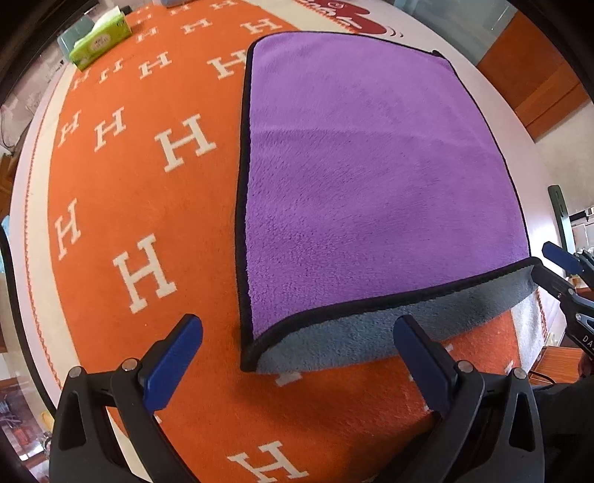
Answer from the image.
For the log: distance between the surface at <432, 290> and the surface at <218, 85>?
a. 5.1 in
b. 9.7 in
b.

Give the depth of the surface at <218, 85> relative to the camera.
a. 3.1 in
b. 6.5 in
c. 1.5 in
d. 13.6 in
b.

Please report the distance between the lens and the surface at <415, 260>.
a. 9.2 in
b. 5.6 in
b.

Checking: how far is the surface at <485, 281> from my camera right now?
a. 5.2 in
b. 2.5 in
a.

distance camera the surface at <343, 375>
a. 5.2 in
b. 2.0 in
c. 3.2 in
a.

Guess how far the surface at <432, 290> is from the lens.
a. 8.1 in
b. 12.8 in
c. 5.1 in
c.

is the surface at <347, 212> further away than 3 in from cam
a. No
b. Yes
b.

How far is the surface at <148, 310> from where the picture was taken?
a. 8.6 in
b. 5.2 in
b.

